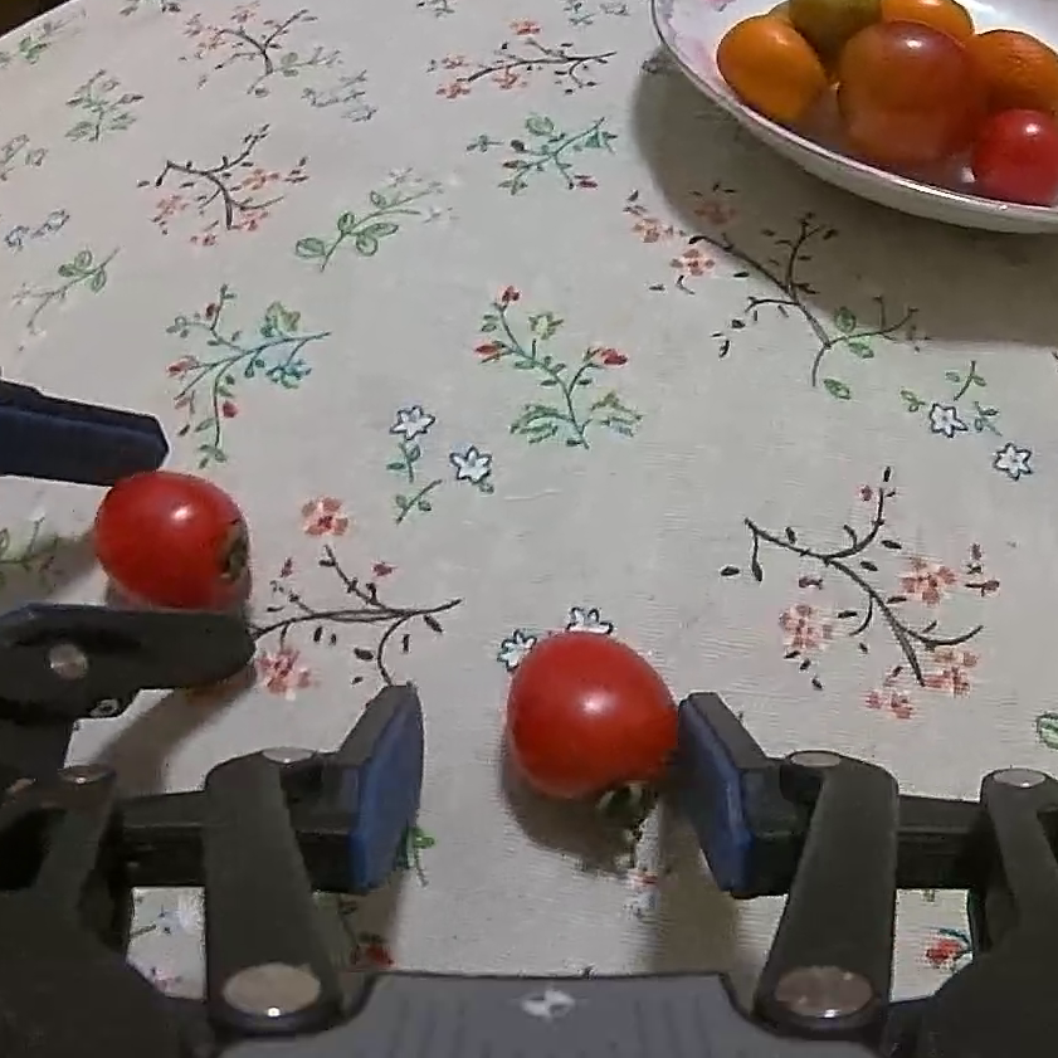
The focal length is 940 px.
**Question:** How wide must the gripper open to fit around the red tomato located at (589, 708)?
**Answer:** 3 centimeters

